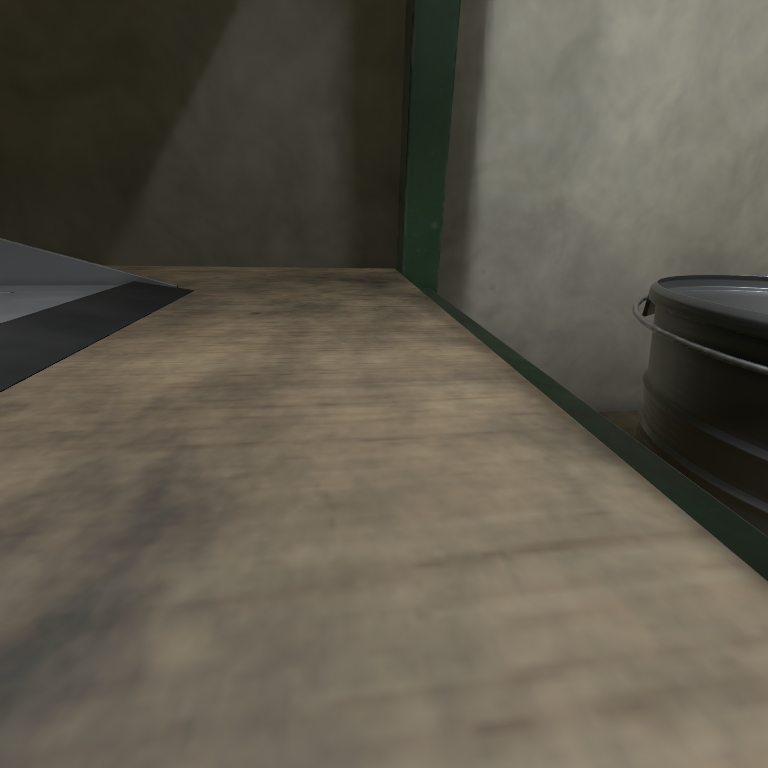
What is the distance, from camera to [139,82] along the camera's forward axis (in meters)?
0.398

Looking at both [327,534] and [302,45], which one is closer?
[327,534]

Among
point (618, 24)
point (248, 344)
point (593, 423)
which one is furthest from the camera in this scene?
point (618, 24)

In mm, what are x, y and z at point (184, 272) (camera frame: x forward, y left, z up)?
(383, 207, 116)

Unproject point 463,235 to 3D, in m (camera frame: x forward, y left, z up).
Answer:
(0.504, -0.108, 0.202)

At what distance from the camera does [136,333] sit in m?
0.186

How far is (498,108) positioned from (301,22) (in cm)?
23.9

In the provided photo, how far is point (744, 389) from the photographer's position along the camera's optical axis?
0.222m

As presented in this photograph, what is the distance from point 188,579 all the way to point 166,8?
21.88 inches

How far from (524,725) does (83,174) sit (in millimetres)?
596

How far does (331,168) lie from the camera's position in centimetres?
45.3

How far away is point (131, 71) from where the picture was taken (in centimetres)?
39.4

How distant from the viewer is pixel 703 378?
24.5 centimetres

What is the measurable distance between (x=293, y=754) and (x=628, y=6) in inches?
26.56

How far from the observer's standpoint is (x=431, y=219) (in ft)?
1.321

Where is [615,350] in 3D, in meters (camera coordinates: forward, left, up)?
(0.607, -0.380, 0.055)

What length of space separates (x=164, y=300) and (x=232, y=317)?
0.070 metres

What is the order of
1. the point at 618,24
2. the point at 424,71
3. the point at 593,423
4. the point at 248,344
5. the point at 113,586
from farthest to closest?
the point at 618,24
the point at 424,71
the point at 248,344
the point at 593,423
the point at 113,586

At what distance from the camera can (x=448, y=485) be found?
8.5 centimetres

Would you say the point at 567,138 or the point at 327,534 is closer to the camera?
the point at 327,534

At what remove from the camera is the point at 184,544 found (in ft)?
0.223

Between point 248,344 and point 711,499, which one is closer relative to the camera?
point 711,499

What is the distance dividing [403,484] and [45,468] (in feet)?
0.277
